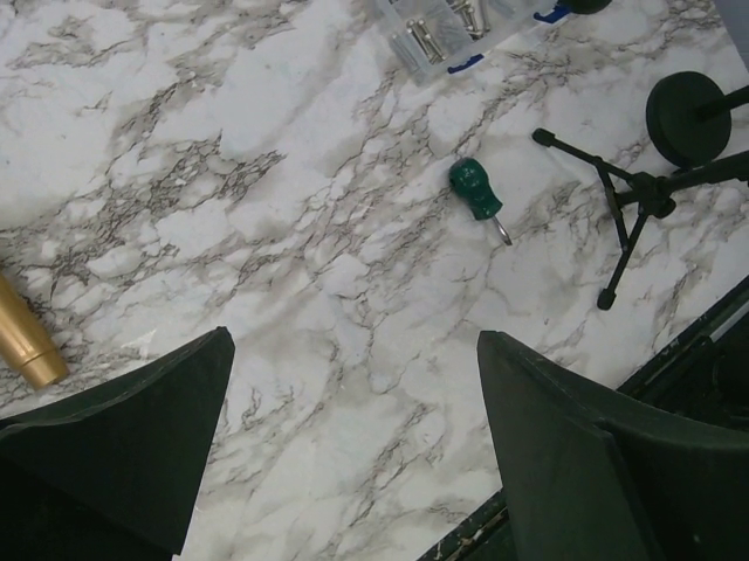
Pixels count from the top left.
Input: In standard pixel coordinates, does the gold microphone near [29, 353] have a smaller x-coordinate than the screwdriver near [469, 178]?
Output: Yes.
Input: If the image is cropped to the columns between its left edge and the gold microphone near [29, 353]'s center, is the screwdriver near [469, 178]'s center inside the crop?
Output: No.
